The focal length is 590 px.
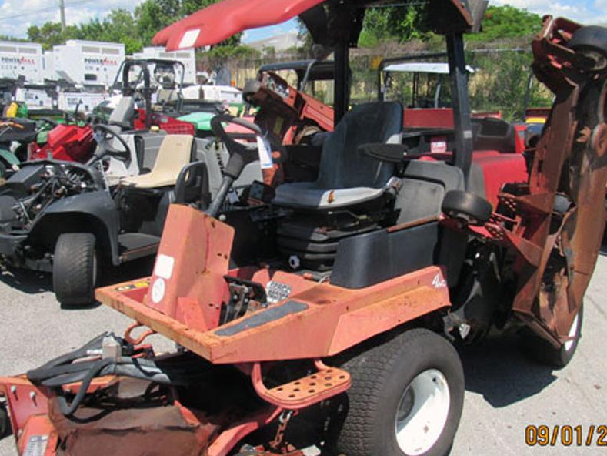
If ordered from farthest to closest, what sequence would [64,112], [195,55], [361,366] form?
[195,55] → [64,112] → [361,366]

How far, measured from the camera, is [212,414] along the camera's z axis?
2.58 metres

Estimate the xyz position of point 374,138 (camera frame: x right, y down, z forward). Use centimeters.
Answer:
(40, -51, 332)

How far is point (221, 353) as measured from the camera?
6.94 ft

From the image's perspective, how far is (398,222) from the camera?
316 cm

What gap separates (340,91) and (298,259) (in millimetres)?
1391

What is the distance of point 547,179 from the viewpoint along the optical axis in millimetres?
3009

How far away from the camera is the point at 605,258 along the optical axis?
6914 millimetres

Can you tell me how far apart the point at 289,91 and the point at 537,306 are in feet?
10.4

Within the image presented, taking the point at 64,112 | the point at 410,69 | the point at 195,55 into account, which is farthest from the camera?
the point at 195,55

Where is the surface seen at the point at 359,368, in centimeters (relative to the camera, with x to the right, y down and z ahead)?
(25, 62, 262)

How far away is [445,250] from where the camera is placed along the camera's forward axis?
3.19 metres

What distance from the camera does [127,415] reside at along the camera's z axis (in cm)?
239

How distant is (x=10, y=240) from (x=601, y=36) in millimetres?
4698

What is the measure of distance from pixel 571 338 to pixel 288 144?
7.88ft

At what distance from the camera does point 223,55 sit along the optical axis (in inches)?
1221

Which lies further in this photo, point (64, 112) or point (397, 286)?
point (64, 112)

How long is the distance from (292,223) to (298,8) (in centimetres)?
135

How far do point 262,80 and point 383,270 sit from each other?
2477 mm

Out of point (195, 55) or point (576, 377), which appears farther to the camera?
point (195, 55)

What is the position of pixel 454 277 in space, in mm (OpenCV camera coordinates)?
(846, 278, 3311)

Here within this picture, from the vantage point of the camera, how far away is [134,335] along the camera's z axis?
14.8ft

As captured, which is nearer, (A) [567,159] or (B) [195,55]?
(A) [567,159]
